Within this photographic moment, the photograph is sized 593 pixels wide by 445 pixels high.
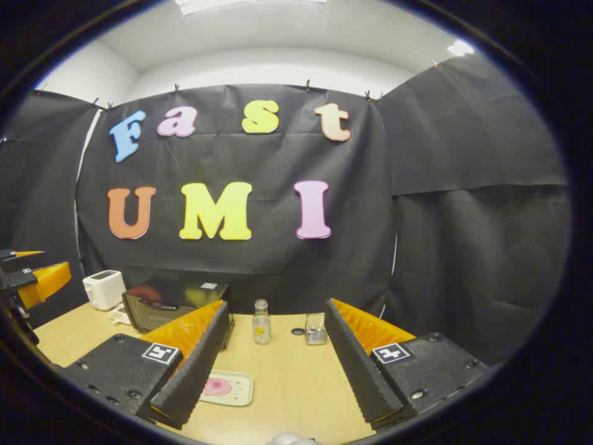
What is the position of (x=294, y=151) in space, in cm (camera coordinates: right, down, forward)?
(-0.3, -41.6, 95.9)

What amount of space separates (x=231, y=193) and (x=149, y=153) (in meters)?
0.55

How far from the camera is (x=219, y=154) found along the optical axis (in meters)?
0.90

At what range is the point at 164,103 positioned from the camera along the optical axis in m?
0.80

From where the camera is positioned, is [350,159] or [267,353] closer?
[267,353]

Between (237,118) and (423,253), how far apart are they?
1.22 metres

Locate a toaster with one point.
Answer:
(103, 288)

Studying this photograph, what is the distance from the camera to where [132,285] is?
0.66 meters

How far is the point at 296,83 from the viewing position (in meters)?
1.01

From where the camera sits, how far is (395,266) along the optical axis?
96.2 cm

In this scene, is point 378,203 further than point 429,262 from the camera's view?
Yes

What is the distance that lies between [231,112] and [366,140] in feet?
2.60

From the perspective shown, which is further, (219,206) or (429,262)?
(219,206)

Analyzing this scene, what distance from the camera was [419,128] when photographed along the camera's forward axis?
73.2cm

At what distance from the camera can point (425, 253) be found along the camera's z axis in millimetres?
749

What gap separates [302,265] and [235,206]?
45.1cm

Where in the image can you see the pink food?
(217, 387)

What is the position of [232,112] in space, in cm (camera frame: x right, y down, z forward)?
(-33.9, -71.1, 91.6)

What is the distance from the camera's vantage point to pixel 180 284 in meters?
0.59
